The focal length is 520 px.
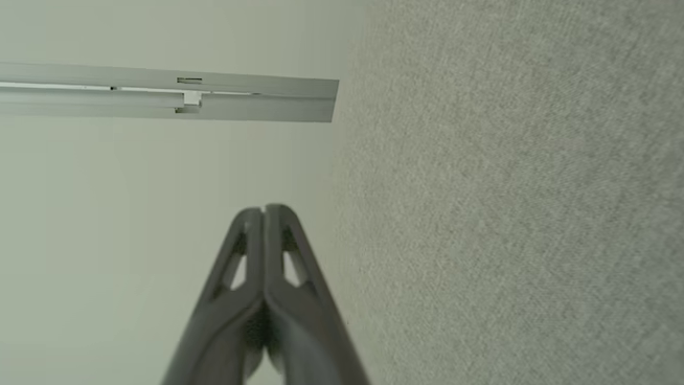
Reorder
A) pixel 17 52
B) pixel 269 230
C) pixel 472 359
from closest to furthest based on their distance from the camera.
1. pixel 269 230
2. pixel 472 359
3. pixel 17 52

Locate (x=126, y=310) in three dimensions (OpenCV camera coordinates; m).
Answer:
(-0.406, 0.225, 0.926)

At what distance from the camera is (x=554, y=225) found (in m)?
0.190

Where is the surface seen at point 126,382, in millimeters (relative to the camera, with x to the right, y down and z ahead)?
(-454, 404, 1035)

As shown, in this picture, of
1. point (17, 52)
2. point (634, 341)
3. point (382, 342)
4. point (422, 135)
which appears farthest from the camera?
point (17, 52)

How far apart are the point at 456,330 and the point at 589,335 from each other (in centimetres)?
7.4

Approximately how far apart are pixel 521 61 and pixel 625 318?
9.5 cm

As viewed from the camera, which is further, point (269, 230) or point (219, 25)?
point (219, 25)

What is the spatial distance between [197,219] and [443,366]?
2.186ft

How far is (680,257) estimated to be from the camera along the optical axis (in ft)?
0.494

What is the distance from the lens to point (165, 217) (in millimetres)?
833

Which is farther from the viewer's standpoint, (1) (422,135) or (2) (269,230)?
(1) (422,135)

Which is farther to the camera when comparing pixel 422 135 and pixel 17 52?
pixel 17 52

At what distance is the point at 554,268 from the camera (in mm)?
190

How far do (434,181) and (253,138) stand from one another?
57.1cm

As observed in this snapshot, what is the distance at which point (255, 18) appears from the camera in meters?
0.694

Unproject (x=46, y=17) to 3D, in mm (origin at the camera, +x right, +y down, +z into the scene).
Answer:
(-388, -233, 618)

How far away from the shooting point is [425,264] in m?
0.271

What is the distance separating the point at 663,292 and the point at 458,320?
99 mm

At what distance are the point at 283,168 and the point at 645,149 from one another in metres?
0.706

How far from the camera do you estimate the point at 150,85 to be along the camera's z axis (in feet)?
2.314

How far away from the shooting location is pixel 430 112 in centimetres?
26.7

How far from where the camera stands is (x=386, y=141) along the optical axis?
0.317 m
